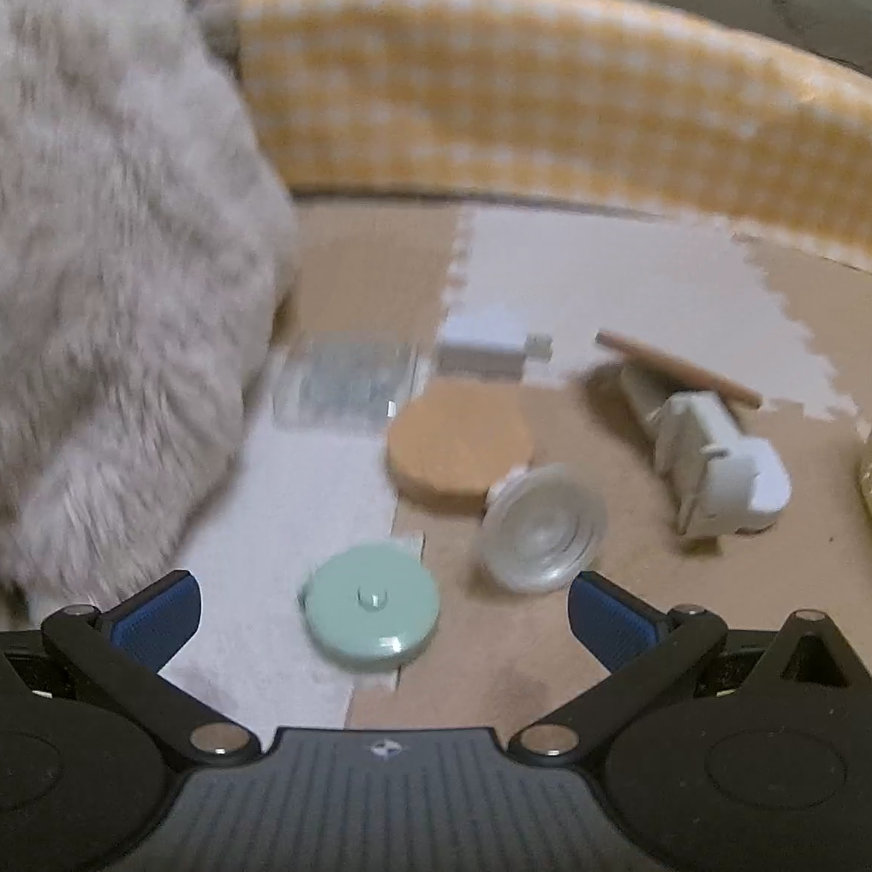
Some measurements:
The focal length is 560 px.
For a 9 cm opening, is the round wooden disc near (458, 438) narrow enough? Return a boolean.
true
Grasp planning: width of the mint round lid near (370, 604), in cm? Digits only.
4.9
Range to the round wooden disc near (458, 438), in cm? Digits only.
25.2
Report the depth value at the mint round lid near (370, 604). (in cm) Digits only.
19.8
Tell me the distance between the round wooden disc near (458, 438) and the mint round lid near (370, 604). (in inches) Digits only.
3.6
